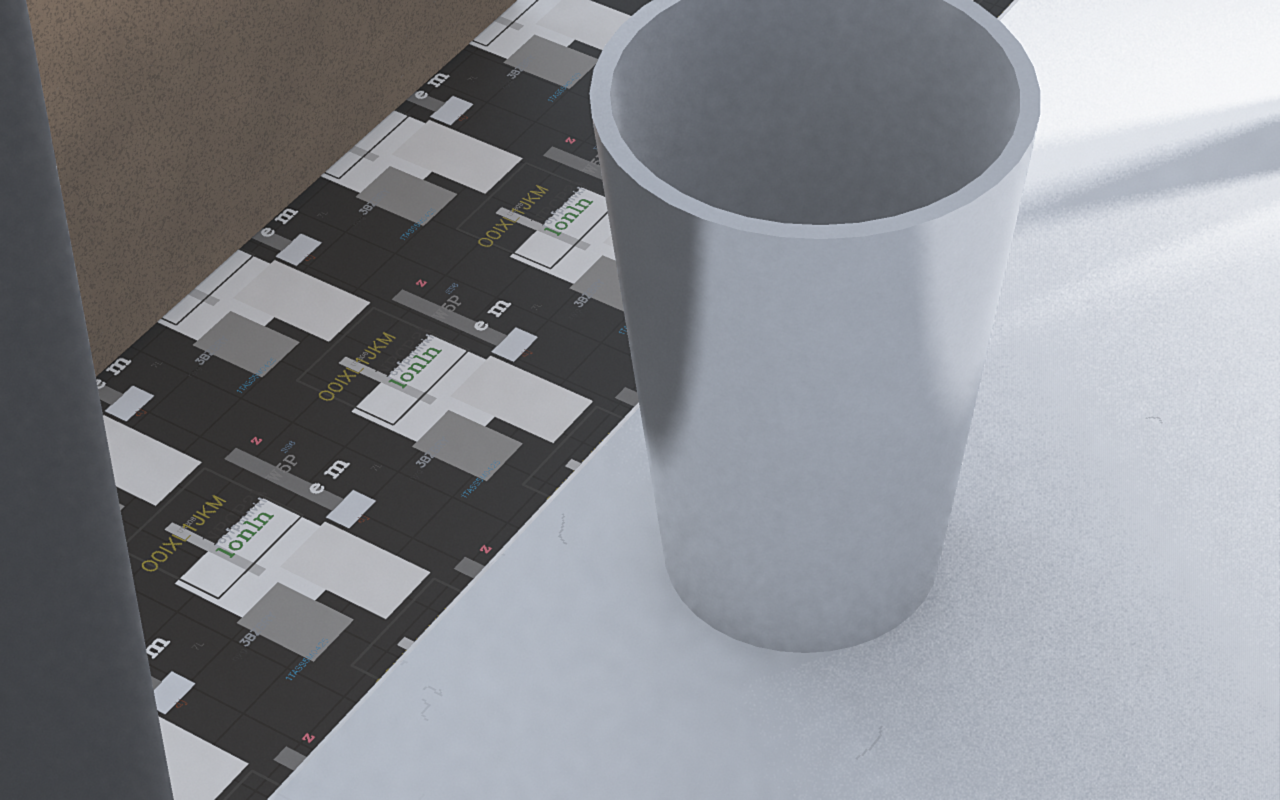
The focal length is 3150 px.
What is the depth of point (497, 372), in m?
1.935
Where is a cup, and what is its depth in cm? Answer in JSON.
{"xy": [805, 326], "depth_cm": 45.6}
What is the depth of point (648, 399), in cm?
49.3
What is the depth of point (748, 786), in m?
0.497
